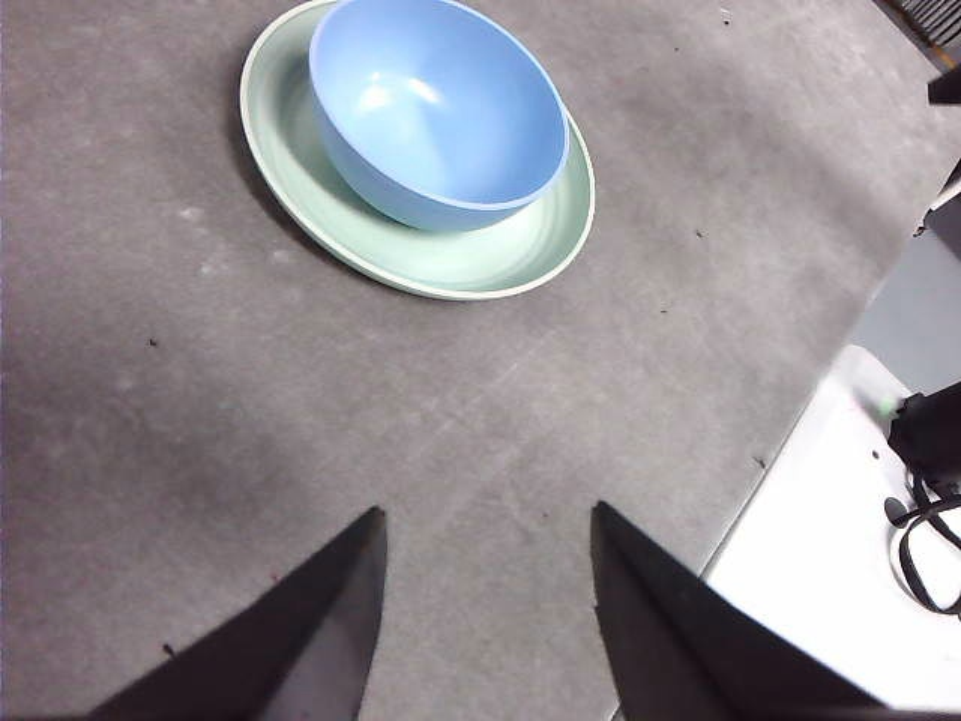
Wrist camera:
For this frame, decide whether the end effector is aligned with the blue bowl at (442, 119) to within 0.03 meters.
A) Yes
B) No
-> B
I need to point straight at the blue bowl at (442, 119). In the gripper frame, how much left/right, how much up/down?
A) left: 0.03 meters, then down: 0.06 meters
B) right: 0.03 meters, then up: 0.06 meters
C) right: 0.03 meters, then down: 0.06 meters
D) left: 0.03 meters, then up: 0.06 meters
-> D
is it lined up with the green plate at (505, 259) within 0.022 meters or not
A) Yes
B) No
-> A
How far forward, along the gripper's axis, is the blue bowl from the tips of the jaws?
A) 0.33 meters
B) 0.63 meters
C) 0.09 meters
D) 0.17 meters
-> A
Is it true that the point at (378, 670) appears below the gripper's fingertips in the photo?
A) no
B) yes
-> B
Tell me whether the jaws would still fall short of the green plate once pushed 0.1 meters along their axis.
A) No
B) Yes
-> B
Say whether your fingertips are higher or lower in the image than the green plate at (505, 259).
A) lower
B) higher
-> A
